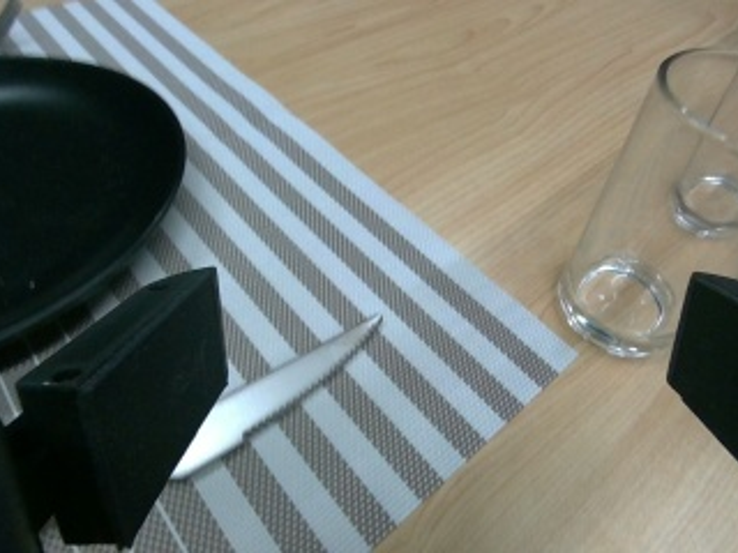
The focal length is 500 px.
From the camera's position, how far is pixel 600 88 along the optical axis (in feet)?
1.158

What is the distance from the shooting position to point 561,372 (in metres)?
0.208

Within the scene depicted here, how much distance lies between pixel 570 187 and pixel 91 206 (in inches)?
10.04

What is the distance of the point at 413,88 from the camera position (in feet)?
1.127

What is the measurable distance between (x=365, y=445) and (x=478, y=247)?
11.6cm

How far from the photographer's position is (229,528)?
6.68 inches

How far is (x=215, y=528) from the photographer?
0.557ft

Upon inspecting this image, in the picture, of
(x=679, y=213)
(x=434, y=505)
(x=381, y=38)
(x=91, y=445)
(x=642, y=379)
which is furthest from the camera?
(x=381, y=38)

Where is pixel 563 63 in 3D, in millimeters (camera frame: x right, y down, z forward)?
(150, -164, 373)

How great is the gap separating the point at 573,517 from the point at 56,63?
350 millimetres

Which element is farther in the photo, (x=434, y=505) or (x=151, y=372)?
(x=434, y=505)

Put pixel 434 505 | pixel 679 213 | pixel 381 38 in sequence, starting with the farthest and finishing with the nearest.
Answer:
pixel 381 38 > pixel 434 505 > pixel 679 213

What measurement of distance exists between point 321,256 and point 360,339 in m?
0.053

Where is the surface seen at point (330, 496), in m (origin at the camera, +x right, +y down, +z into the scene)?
(-0.013, 0.077, 0.176)

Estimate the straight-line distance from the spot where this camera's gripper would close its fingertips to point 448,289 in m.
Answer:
0.124

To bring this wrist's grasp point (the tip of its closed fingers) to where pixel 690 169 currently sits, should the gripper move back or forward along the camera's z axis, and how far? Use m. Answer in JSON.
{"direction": "forward", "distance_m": 0.030}

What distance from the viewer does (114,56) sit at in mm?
359

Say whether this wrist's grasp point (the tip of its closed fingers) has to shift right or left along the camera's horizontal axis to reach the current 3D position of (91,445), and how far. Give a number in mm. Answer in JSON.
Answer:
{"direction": "left", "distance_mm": 50}

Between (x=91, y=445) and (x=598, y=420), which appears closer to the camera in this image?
(x=91, y=445)

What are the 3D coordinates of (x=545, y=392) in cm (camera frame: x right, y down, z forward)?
(7.3, 4.8, 20.2)

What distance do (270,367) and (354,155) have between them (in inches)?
5.64

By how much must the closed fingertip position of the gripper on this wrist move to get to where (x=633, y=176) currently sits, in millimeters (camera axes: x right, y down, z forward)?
(72, -42, 51)

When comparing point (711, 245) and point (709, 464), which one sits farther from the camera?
point (709, 464)

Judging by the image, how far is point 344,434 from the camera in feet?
0.625

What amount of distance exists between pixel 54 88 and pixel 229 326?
19.2 cm

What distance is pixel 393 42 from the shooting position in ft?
1.261

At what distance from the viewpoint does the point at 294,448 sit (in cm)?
18.7
